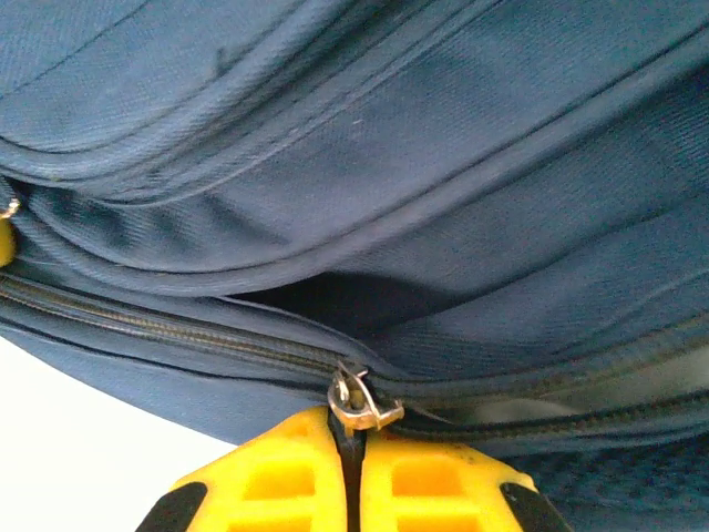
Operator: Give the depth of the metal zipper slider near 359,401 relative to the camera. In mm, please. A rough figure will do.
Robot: 81 mm
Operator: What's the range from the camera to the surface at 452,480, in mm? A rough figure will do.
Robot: 67 mm
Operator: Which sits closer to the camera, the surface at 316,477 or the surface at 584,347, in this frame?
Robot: The surface at 316,477
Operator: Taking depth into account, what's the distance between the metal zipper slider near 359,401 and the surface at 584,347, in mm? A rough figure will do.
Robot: 49 mm
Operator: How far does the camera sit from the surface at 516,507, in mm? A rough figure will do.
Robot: 57 mm
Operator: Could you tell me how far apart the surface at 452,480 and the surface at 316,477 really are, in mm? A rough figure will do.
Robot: 21 mm
